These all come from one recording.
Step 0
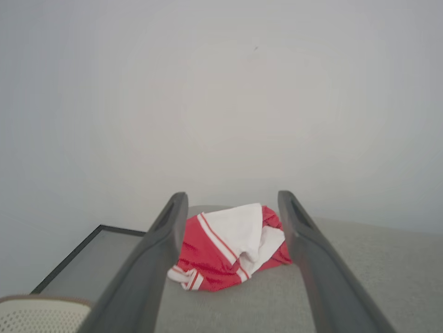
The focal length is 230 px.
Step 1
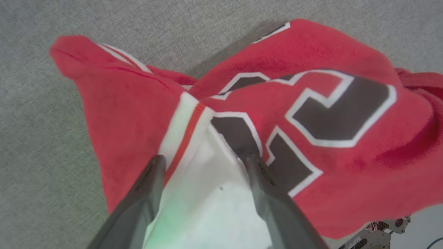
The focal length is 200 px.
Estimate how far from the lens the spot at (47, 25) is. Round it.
Roughly 5 inches from the viewpoint.
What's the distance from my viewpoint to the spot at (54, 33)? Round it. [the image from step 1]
The spot at (54, 33) sits about 5 inches away.
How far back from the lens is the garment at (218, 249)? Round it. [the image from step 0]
14 inches or so.
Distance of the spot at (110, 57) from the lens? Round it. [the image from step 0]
Its depth is about 22 inches.
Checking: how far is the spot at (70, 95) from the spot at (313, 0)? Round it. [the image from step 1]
They're about 7 inches apart.
